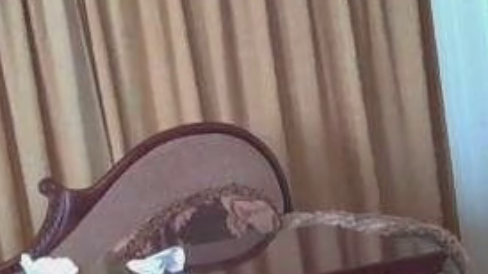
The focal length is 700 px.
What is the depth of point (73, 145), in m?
2.775
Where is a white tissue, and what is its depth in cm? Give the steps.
Pixel: (162, 262)
Endpoints: (134, 272), (183, 257)
Span in the image = √((183 − 134)² + (272 − 257)²) = 51 px
Actual span ≈ 7.0 cm
Distance = focal length × actual span ÷ span in the image = 700 × 7.0 ÷ 51 = 96.1 cm
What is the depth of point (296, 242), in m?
1.054
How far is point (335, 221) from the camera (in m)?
1.922
